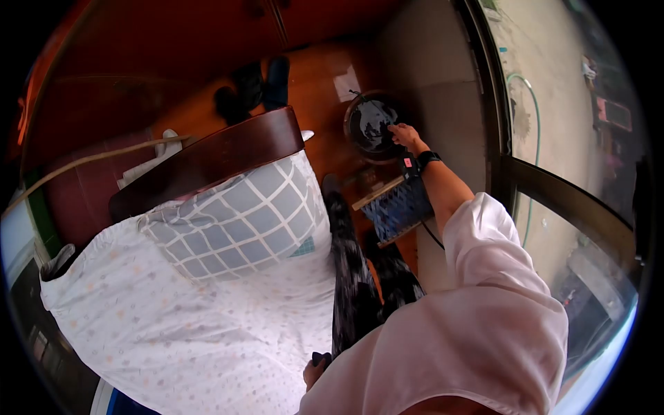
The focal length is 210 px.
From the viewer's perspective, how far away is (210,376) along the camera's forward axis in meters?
0.558

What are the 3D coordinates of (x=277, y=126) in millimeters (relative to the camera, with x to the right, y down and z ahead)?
(-98, -171, 406)

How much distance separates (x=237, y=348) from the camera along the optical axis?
29.21 inches

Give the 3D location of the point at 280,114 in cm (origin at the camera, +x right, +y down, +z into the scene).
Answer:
(-9.2, -19.4, 39.9)

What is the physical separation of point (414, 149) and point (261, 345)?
1.058 meters

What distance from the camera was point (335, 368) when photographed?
28.1 centimetres

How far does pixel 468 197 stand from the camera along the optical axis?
0.301 m

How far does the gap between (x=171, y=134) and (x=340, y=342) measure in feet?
3.745

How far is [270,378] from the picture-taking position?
34.51 inches

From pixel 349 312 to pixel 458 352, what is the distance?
0.395 meters

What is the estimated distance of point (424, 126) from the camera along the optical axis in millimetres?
637

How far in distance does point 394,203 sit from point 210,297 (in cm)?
80.6

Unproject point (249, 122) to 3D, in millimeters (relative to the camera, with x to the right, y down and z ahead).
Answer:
(-153, -174, 382)

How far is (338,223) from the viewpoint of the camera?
841 mm

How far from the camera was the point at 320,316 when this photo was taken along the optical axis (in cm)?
90.0

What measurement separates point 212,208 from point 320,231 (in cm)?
38.3

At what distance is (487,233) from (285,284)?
70.3 centimetres

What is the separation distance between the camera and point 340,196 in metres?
1.021
